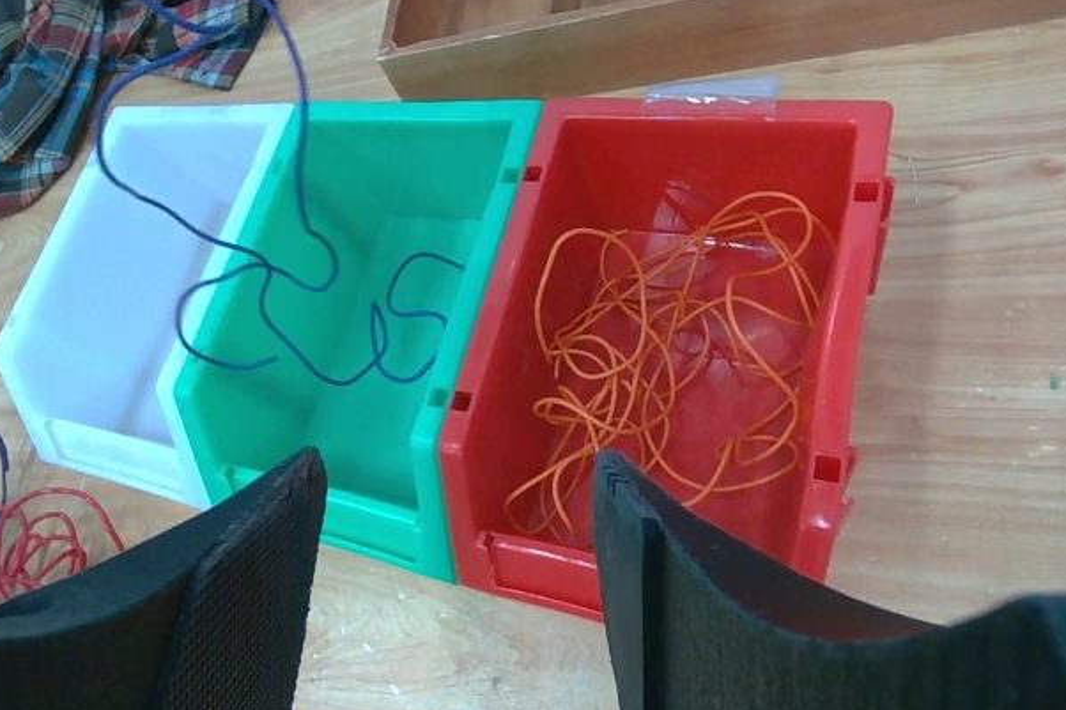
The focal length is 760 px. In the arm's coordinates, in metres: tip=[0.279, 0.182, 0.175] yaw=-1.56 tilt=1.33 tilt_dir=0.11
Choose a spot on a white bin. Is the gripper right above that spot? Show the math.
White bin: at (82, 349)
Spot straight below the gripper: (631, 597)
Offset right in the picture ~ -0.262 m
Offset up in the picture ~ 0.130 m
Picture right, in the arm's axes = (cos(yaw), sin(yaw)) = (cos(-1.56), sin(-1.56)) = (0.011, -1.000)
Picture up, in the arm's axes = (-sin(yaw), cos(yaw)) = (1.000, 0.011)
Move = offset right * picture right + offset up * picture up = -0.262 * (0.011, -1.000) + 0.130 * (1.000, 0.011) = (0.127, 0.263) m
Target = tip + move = (0.279, 0.182) + (0.127, 0.263) = (0.406, 0.445) m
Distance to move = sqrt(0.127**2 + 0.263**2) = 0.292 m
Lined up (within 0.02 m)? 0.292 >= 0.02, so no
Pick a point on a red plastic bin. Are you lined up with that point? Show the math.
Red plastic bin: at (640, 165)
Spot straight below the gripper: (631, 597)
Offset right in the picture ~ 0.027 m
Offset up in the picture ~ 0.152 m
Picture right, in the arm's axes = (cos(yaw), sin(yaw)) = (cos(-1.56), sin(-1.56)) = (0.011, -1.000)
Picture up, in the arm's axes = (-sin(yaw), cos(yaw)) = (1.000, 0.011)
Move = offset right * picture right + offset up * picture up = 0.027 * (0.011, -1.000) + 0.152 * (1.000, 0.011) = (0.152, -0.025) m
Target = tip + move = (0.279, 0.182) + (0.152, -0.025) = (0.431, 0.157) m
Distance to move = sqrt(0.152**2 + (-0.025)**2) = 0.154 m
Lined up (within 0.02 m)? 0.154 >= 0.02, so no
